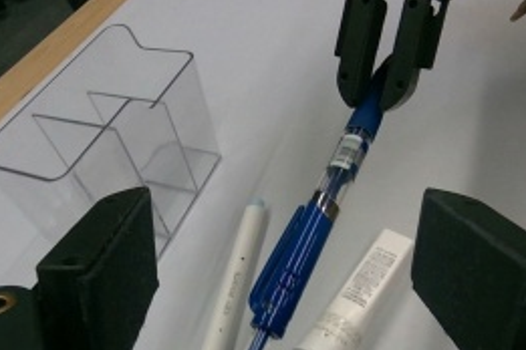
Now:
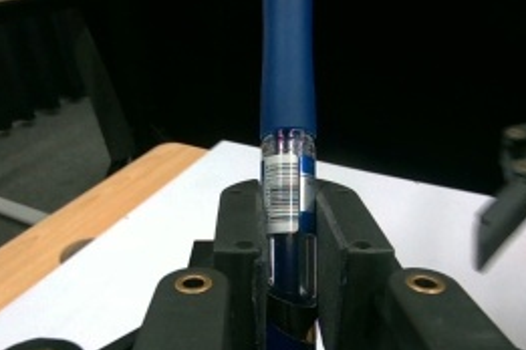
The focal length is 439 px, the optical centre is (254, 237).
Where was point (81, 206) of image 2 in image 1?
[33, 57]
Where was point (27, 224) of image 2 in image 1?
hidden
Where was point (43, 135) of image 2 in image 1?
[19, 25]
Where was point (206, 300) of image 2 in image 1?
on the gripper
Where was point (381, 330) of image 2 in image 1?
on the gripper
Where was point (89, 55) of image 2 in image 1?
out of view
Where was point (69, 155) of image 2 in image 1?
hidden
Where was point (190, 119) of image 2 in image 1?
out of view
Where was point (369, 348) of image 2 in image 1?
on the gripper
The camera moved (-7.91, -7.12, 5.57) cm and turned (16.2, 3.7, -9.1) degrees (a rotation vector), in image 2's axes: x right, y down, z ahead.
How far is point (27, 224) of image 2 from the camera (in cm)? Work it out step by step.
Same point in image 1: hidden, so can't triangulate
Depth ≈ 158.6 cm
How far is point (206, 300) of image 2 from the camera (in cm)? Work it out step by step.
Same point in image 1: it moves with the camera, so can't triangulate
Depth ≈ 7.1 cm
